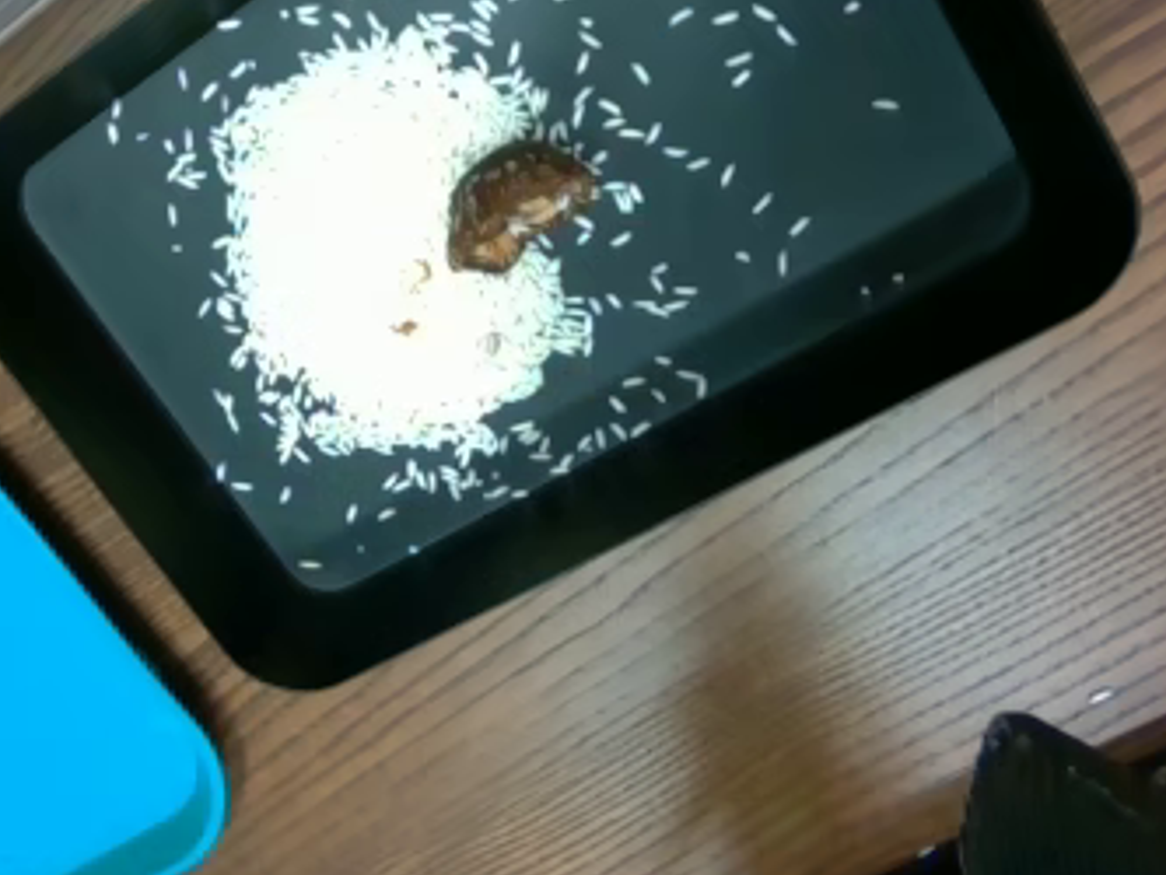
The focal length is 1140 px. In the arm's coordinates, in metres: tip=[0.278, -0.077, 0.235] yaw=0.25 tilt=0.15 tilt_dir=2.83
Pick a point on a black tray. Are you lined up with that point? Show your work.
Black tray: at (968, 187)
Where the gripper would land: (529, 207)
Error right in the picture ~ 0.115 m
Error up in the picture ~ 0.007 m
Picture right, in the arm's axes = (cos(yaw), sin(yaw)) = (cos(0.25), sin(0.25)) = (0.969, 0.247)
Picture up, in the arm's axes = (-sin(yaw), cos(yaw)) = (-0.247, 0.969)
Move = error right * picture right + error up * picture up = 0.115 * (0.969, 0.247) + 0.007 * (-0.247, 0.969) = (0.110, 0.035) m
New position = tip + move = (0.278, -0.077) + (0.110, 0.035) = (0.388, -0.042) m
Distance to move = sqrt(0.110**2 + 0.035**2) = 0.115 m
Lined up (within 0.02 m)? 0.115 >= 0.02, so no
